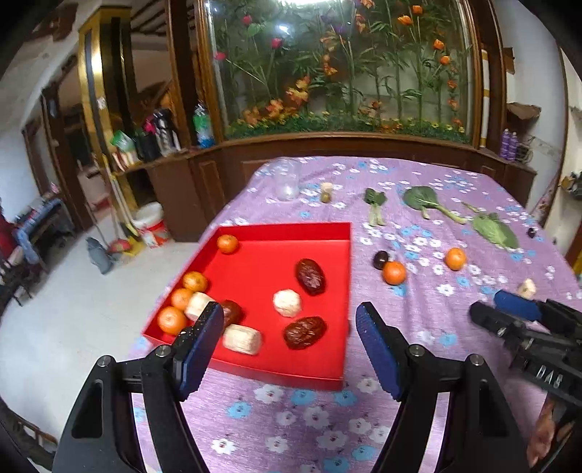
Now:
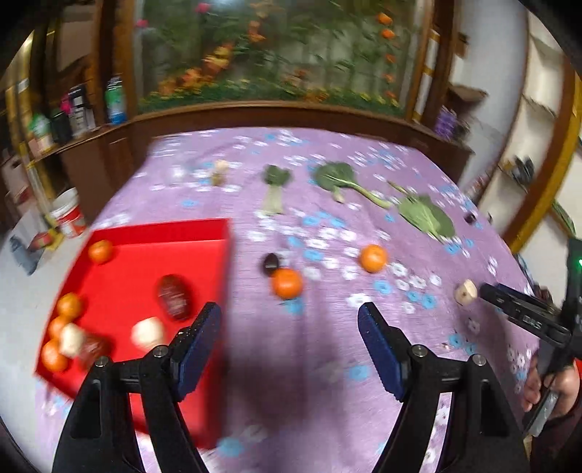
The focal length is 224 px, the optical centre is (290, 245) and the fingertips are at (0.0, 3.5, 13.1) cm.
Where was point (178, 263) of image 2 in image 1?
[306, 256]
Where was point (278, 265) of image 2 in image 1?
[387, 260]
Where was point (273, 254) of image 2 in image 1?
[384, 251]
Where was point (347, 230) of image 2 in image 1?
[434, 239]
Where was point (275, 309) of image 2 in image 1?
[385, 291]
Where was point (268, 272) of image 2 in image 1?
[379, 266]
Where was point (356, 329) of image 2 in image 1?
[445, 309]
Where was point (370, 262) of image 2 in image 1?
[453, 261]
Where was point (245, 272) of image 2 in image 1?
[360, 265]
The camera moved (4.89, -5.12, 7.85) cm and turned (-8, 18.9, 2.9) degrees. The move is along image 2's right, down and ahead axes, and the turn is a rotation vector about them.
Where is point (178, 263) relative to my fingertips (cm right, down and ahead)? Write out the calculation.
Same point in image 1: (306, 256)
Lens distortion: too large to triangulate
Depth by eye ≈ 25.0 cm
Right of the camera ≈ -13.7 cm
Down from the camera ≈ 2.2 cm
Offset = (right, down, depth) − fingertips = (-13.7, 2.2, 25.0) − (0.0, 3.5, 13.1) = (-13.7, -1.3, 11.9) cm
Between the fingers? no
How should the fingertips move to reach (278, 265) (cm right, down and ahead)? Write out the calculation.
Same point in image 1: (387, 260)
Lens distortion: small
With the camera's turn undone = (387, 260) rotated by (8, -18.9, -2.9) degrees = (308, 226)
Disparity in y = 226 − 265 = -39 px
Pixels from centre = 226 − 245 = -19 px
Depth = (focal length × move down − pixels from centre × move ahead) / disparity = (224 × (-5.12) − (-19) × 7.85) / (-39) = (-1146.88 − (-149.15)) / (-39) = -997.73 / (-39) = 25.6 cm
Right of the camera = (x − centre x) × depth / focal length = (278 − 290) × 25.6 / 224 = -1.4 cm
Down from the camera = (y − centre y) × depth / focal length = (265 − 245) × 25.6 / 224 = 2.3 cm
Offset = (right, down, depth) − fingertips = (-1.4, 2.3, 25.6) − (0.0, 3.5, 13.1) = (-1.4, -1.2, 12.5) cm
Between the fingers? no
